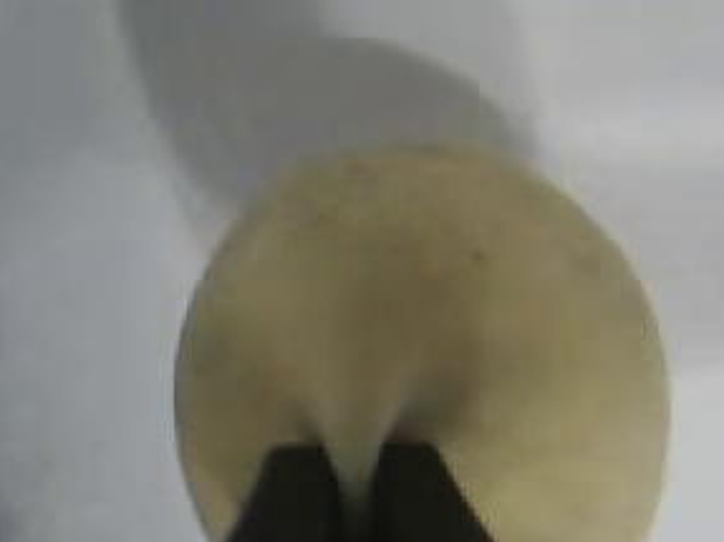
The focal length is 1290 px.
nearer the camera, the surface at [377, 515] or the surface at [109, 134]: the surface at [377, 515]
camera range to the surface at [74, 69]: 19.1 cm
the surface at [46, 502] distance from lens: 21.8 cm
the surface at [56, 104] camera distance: 19.4 cm
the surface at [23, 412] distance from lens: 21.3 cm
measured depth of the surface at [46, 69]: 19.2 cm
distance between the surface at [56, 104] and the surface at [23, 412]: 5.3 cm
